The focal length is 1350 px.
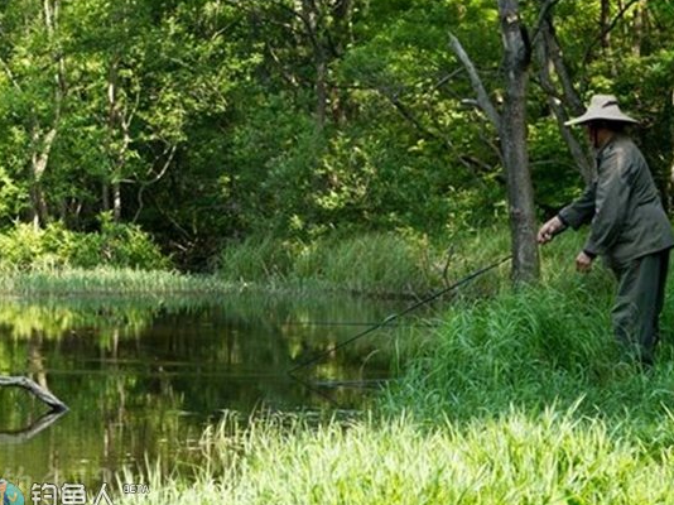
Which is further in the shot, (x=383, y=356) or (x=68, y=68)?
(x=68, y=68)

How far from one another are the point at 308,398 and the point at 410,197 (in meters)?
13.4

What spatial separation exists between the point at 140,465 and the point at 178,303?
1332cm

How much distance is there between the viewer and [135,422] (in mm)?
9002

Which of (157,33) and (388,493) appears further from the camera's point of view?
(157,33)

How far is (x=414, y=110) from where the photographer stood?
76.9 ft

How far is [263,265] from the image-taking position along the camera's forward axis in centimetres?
2466

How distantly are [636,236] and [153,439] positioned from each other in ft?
10.4

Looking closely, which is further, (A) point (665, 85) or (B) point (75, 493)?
(A) point (665, 85)

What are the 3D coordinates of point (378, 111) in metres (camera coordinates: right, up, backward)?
(0.74, 2.55, -24.52)

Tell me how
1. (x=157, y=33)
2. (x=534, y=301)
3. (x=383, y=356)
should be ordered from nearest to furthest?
(x=534, y=301)
(x=383, y=356)
(x=157, y=33)

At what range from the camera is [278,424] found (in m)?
8.45

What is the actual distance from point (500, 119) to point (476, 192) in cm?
1204

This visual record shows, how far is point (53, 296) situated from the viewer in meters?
22.4

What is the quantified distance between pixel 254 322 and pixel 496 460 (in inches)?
479

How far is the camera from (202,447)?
25.8ft

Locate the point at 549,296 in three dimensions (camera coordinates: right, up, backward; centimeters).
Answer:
(140, -29, -887)

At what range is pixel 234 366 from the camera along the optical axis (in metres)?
12.3

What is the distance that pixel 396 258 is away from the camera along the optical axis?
2108 centimetres

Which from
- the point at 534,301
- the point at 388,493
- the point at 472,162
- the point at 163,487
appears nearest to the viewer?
the point at 388,493

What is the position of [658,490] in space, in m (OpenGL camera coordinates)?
(1.13, -0.83, -4.73)

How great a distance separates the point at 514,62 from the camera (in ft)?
34.3

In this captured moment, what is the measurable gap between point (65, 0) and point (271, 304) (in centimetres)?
1217
